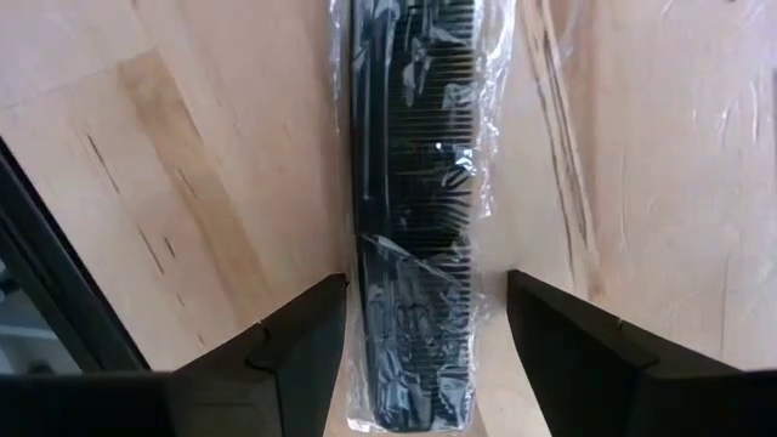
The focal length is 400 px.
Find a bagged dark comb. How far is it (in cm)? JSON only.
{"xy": [414, 56], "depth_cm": 8.4}
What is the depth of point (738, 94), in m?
0.085
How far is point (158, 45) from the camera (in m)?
0.087
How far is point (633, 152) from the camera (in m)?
0.090
